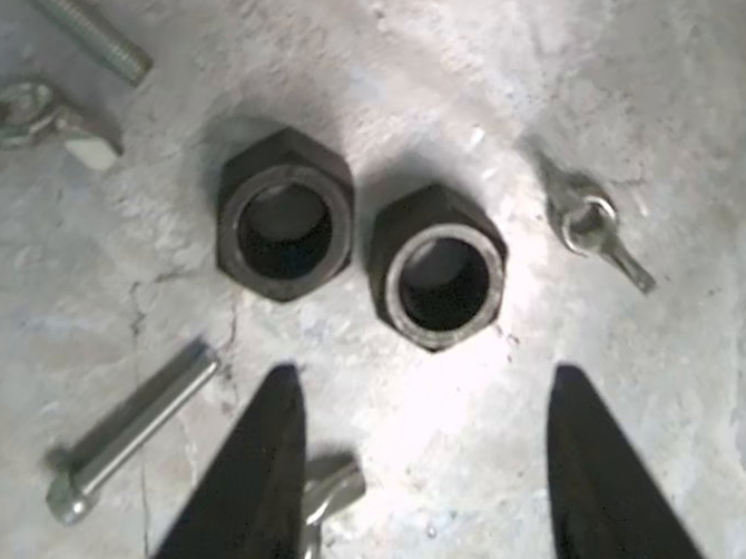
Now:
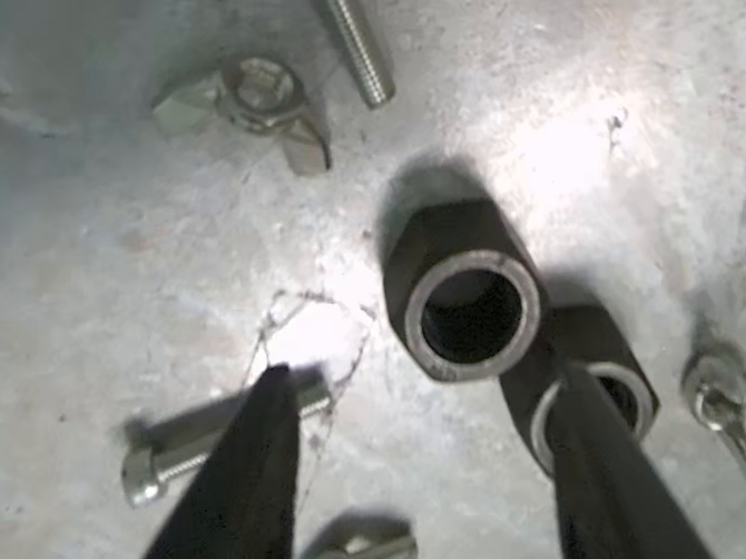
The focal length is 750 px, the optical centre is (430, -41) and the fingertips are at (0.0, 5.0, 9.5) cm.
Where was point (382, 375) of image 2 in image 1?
[263, 325]
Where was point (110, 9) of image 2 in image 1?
out of view
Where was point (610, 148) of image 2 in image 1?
[383, 38]
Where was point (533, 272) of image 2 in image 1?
[335, 172]
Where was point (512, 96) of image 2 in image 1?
[270, 28]
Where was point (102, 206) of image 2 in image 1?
out of view
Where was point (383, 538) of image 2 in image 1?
[327, 473]
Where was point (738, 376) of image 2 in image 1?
[598, 198]
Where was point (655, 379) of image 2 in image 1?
[512, 230]
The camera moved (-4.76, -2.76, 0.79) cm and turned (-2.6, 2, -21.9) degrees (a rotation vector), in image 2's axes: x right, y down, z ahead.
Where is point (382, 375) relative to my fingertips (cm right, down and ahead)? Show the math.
Same point in image 1: (263, 325)
Lens distortion: small
Corrected for the turn = (263, 325) rotated by (2.6, -2, 21.9) degrees = (122, 196)
Disparity in x = 122 - 382 = -260 px
Pixels from centre = 122 - 430 = -308 px
Depth = (focal length * move right - pixels from centre * move ahead) / disparity = (750 * (-4.76) - (-308) * 0.79) / (-260) = (-3570 - (-243.32)) / (-260) = -3326.68 / (-260) = 12.8 cm
Right of the camera ~ -0.8 cm
Down from the camera ~ 6.7 cm
From the fingertips = (right, down, depth) - fingertips = (-0.8, 6.7, 12.8) - (0.0, 5.0, 9.5) = (-0.8, 1.7, 3.3) cm
Between the fingers? no
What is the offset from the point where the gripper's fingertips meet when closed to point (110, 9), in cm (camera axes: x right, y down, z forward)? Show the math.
Same point in image 1: out of view, so can't triangulate
Estimated depth ~ 11.3 cm
Right of the camera = (x - centre x) * depth / focal length = (110 - 430) * 11.3 / 750 = -4.8 cm
Down from the camera = (y - centre y) * depth / focal length = (9 - (-41)) * 11.3 / 750 = 0.8 cm
From the fingertips = (right, down, depth) - fingertips = (-4.8, 0.8, 11.3) - (0.0, 5.0, 9.5) = (-4.8, -4.2, 1.8) cm
Between the fingers? no
